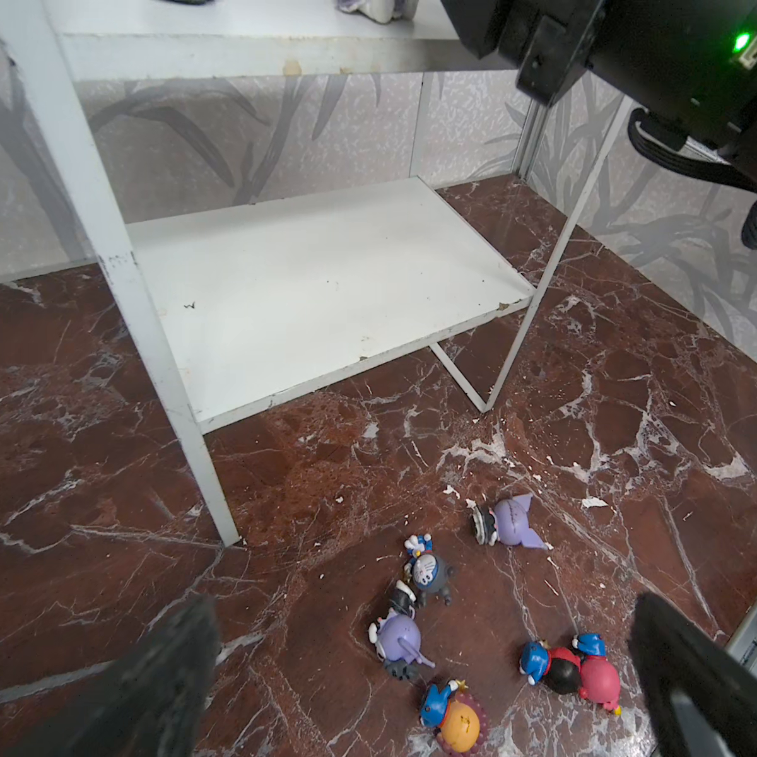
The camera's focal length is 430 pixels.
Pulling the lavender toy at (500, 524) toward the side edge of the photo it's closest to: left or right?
Right.
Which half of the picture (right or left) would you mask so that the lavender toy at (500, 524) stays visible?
Left.
